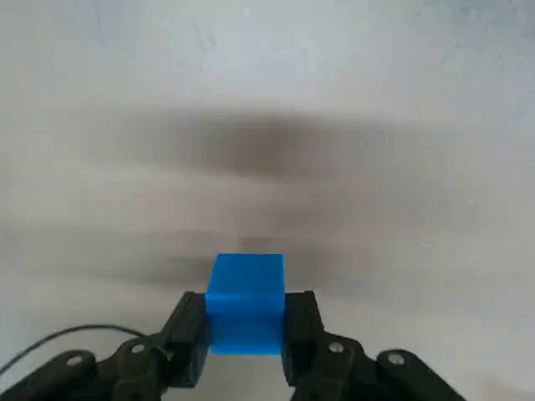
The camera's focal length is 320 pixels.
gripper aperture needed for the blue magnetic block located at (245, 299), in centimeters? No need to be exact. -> 3 cm.
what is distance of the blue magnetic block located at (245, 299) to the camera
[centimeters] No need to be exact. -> 12 cm.
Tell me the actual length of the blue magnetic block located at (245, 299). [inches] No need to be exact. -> 2 in.
